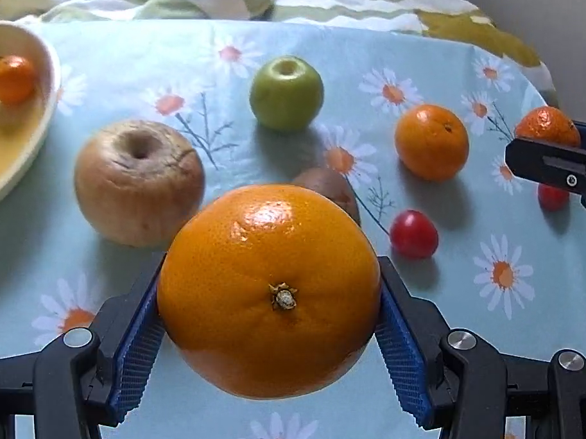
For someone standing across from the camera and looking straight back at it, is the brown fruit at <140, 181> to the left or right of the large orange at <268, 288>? right
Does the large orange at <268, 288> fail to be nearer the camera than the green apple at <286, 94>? no
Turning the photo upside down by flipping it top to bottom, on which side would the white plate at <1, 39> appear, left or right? left
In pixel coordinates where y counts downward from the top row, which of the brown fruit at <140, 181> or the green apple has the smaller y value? the green apple
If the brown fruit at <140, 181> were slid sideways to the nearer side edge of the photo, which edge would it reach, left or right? left
